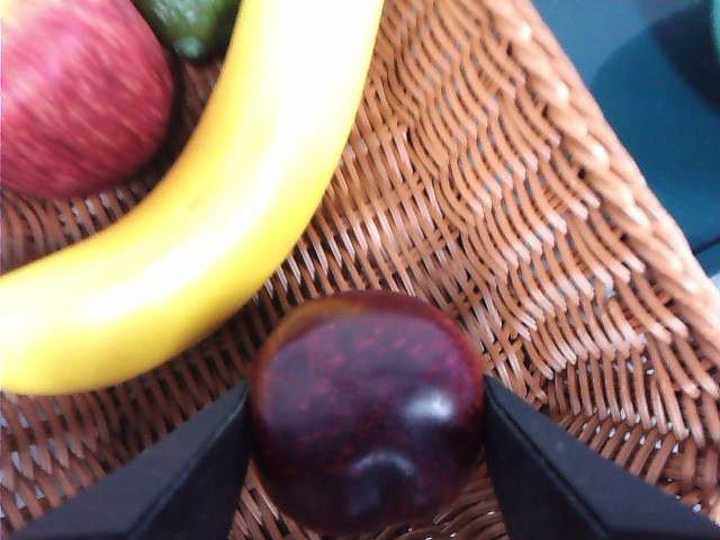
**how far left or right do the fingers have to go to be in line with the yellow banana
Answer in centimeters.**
6.6 cm to the left

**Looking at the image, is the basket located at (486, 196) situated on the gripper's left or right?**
right

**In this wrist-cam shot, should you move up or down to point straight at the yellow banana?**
up

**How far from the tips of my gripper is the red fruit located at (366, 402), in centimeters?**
2.1 cm

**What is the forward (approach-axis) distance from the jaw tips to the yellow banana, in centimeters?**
0.7 cm

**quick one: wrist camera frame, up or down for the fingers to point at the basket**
up

